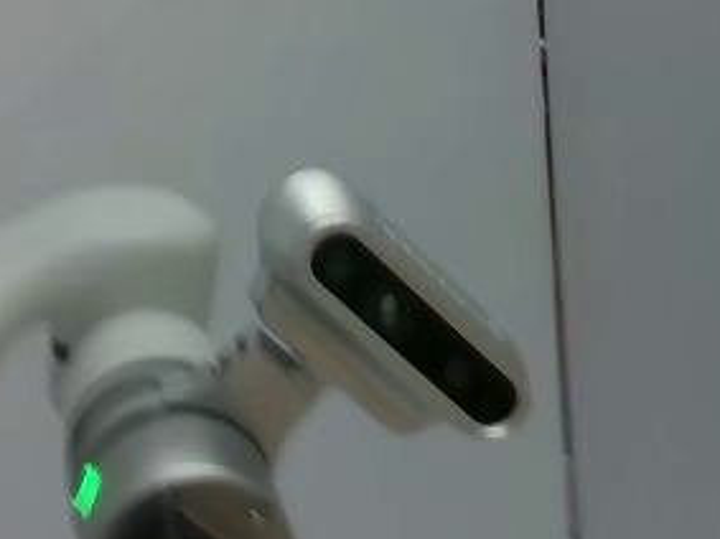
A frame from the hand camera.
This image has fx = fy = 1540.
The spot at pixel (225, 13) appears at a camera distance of 97.6 cm.
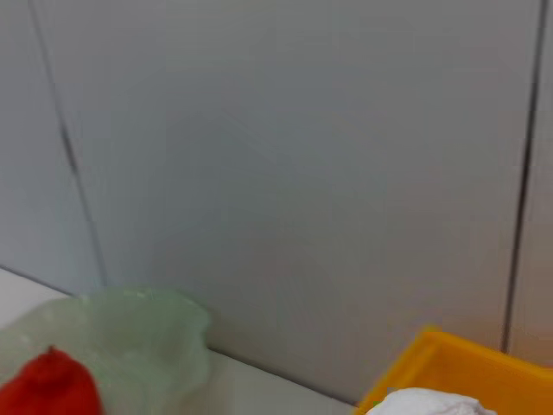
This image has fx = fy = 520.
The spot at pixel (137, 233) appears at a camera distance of 49.8 cm.
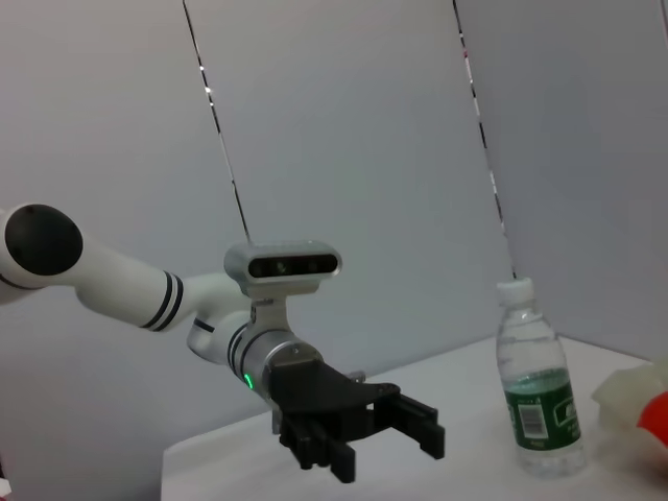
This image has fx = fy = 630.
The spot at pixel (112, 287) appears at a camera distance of 58.2 cm.
